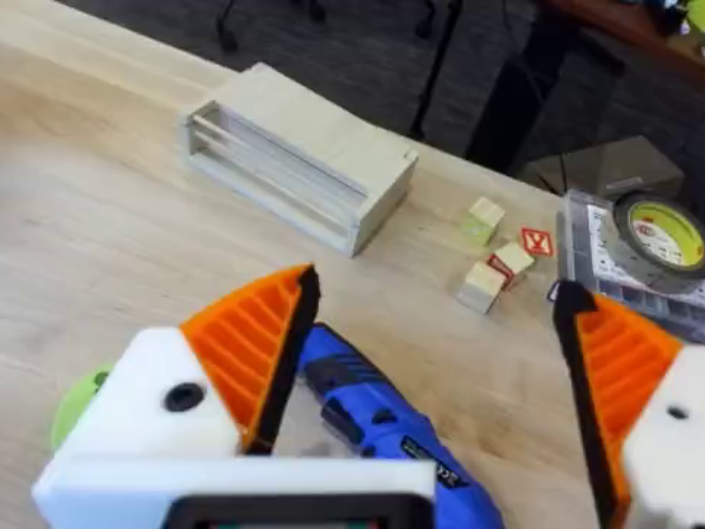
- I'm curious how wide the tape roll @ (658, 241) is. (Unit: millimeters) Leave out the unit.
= 108
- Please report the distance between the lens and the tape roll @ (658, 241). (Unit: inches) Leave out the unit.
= 21.8
